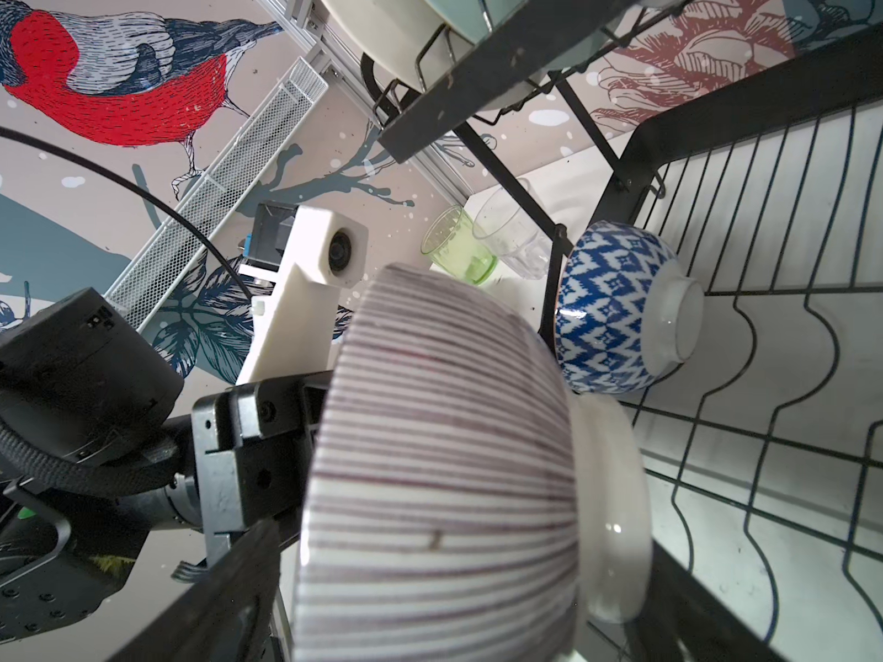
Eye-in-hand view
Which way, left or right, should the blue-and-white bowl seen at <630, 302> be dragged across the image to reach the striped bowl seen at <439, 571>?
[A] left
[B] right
A
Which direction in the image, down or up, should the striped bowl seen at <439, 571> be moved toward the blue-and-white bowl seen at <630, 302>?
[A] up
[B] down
A
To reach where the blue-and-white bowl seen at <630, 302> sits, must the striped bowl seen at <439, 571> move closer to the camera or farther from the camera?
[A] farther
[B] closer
A
